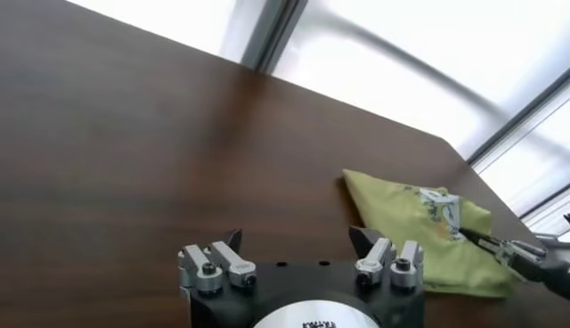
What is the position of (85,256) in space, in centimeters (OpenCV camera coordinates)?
(-15.6, 7.0, 22.5)

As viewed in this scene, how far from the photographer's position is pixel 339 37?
0.82 m

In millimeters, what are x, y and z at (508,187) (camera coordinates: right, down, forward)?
(1260, 127, 1639)

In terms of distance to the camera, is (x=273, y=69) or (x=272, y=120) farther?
(x=273, y=69)

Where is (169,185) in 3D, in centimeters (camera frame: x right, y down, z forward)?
(-12.3, 2.2, 30.8)

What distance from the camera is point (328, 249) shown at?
0.35 metres

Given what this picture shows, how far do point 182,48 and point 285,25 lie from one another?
314 millimetres

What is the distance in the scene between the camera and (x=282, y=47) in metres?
0.79

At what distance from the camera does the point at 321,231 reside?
0.37 meters

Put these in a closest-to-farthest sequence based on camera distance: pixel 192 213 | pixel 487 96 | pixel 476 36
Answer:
pixel 192 213 → pixel 476 36 → pixel 487 96

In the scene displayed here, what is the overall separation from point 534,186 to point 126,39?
2.15 m

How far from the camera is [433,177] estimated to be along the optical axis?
665mm

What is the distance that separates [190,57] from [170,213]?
13.62 inches

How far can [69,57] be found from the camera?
37.5 cm

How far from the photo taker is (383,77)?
3.129 ft

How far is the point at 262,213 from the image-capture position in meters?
0.34

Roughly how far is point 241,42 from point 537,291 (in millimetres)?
826

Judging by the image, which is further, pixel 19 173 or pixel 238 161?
pixel 238 161

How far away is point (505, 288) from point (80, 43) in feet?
2.45

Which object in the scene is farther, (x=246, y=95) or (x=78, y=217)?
(x=246, y=95)

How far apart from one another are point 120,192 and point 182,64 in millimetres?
295

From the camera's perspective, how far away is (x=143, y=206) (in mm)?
278

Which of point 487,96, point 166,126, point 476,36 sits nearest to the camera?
point 166,126
